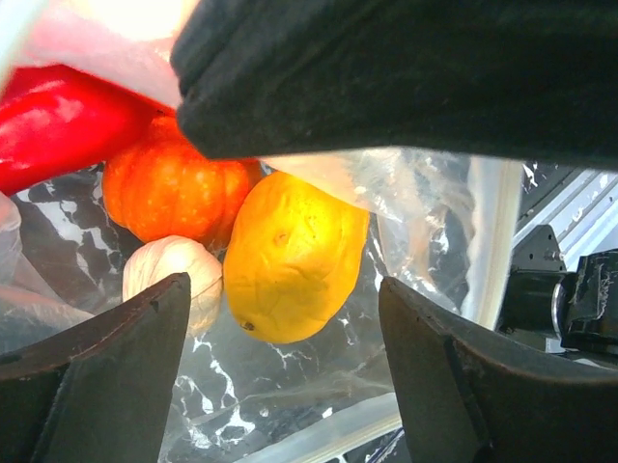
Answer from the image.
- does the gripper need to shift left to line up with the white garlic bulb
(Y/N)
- Y
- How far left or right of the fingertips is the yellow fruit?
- right 4 mm
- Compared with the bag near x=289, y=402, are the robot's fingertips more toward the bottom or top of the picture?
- top
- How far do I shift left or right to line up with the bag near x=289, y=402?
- right 3 mm
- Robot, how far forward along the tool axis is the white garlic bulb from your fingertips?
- approximately 28 mm
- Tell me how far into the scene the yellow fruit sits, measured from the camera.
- approximately 168 mm
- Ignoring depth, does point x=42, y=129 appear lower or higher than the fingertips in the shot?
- higher
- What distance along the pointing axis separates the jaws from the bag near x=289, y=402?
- approximately 18 mm
